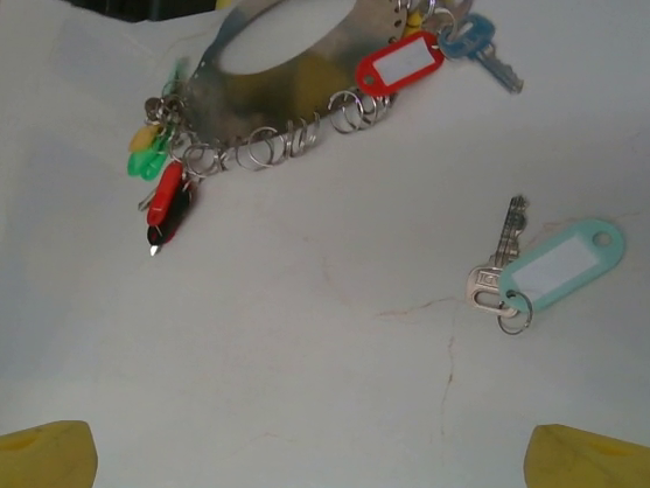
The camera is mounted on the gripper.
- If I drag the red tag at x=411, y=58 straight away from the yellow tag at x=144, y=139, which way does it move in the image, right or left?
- right
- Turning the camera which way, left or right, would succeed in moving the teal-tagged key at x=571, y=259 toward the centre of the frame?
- right
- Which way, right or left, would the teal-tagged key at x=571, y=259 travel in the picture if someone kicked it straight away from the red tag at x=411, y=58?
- right
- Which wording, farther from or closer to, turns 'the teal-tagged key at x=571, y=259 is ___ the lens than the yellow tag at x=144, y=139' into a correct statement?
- closer to
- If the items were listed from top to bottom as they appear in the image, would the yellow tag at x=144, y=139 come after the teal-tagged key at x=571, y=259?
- no
